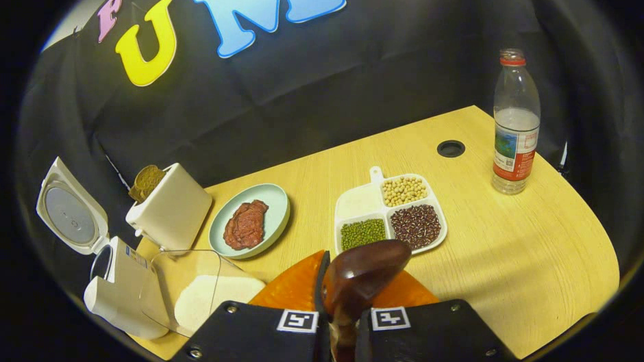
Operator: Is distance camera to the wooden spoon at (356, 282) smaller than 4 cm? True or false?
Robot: False
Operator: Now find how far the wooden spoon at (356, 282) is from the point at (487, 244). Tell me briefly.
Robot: Best guess: 22.2 cm.
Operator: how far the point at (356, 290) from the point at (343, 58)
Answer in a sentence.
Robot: My estimate is 45.1 cm.
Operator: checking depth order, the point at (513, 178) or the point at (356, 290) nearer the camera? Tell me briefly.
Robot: The point at (356, 290), I think.
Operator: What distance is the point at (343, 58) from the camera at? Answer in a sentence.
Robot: The camera is 38.1 cm from the point at (343, 58).
